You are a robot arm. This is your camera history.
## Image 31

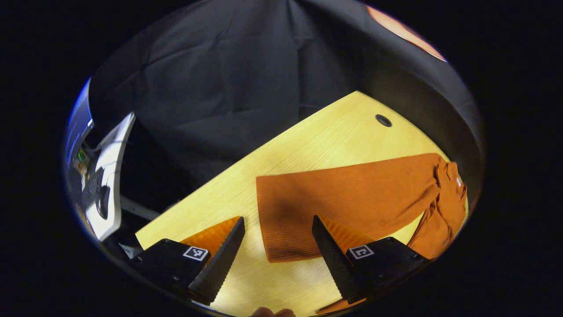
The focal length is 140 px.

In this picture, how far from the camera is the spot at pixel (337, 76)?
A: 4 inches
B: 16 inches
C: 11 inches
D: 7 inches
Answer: B
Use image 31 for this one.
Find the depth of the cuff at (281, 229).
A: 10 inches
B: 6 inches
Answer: B
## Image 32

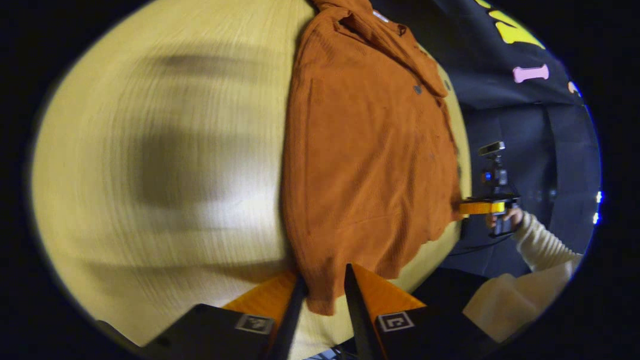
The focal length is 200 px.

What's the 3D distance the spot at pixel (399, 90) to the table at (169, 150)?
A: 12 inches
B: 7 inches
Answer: A
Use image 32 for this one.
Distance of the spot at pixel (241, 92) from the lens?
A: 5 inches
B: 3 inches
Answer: A
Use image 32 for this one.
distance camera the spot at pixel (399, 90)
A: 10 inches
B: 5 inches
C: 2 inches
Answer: A
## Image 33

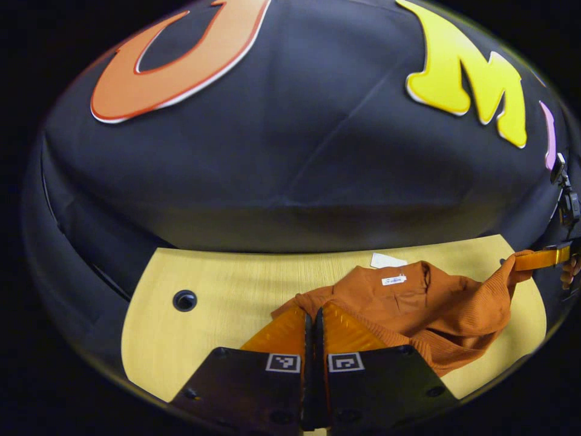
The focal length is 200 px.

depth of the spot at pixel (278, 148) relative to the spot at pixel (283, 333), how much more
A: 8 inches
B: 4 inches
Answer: B
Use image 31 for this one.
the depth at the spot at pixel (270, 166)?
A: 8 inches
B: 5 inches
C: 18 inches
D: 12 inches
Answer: A
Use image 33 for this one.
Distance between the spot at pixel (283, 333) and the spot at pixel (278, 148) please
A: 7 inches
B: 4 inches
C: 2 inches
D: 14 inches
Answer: A
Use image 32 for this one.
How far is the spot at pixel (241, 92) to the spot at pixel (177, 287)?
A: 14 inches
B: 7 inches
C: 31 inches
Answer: B
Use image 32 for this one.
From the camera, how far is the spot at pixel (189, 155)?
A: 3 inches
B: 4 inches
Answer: B
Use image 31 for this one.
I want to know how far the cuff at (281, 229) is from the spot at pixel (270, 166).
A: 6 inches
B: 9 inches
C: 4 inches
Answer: C
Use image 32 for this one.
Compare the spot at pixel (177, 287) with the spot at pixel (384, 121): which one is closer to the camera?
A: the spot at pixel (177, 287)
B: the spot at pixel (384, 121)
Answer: A
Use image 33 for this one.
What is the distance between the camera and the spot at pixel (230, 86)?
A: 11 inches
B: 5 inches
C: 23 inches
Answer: B
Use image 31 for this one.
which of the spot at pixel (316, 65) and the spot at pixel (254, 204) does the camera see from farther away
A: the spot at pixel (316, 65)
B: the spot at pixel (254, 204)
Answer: A
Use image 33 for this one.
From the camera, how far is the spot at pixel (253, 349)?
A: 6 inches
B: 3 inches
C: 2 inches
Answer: B
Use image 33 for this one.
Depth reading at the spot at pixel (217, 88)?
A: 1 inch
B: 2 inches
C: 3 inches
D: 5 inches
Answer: D
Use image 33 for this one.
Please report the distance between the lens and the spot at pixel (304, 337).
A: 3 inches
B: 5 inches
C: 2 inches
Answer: A
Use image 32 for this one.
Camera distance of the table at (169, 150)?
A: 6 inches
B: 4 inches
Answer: B
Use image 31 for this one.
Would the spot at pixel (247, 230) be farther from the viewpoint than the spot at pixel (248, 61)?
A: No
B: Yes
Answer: A
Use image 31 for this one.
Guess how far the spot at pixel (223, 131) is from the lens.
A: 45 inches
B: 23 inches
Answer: B
